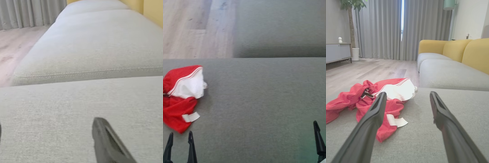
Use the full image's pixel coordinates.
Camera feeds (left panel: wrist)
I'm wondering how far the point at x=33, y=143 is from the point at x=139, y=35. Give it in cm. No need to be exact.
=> 67 cm
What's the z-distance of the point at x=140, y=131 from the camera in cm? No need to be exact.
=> 28 cm
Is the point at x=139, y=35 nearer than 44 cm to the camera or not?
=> no
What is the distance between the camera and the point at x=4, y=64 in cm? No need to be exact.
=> 195 cm
